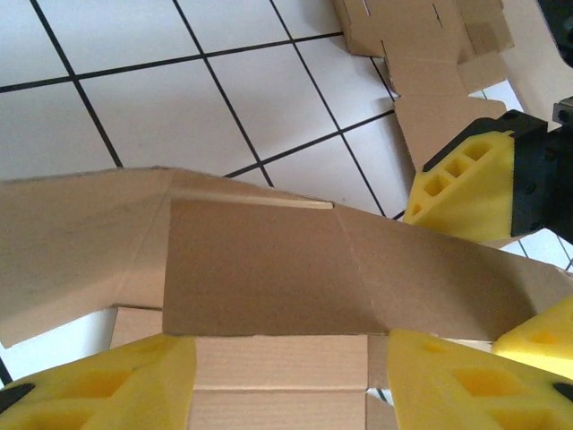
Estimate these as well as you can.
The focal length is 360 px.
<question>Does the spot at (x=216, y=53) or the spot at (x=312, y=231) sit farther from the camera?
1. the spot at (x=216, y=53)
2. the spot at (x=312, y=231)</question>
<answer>1</answer>
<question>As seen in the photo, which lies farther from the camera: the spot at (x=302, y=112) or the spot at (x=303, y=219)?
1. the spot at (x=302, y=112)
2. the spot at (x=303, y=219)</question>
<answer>1</answer>
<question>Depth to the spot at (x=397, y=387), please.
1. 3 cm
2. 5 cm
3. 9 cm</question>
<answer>3</answer>
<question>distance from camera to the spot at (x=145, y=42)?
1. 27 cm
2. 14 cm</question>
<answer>1</answer>
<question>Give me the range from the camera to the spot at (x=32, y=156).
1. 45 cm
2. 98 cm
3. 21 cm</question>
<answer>3</answer>
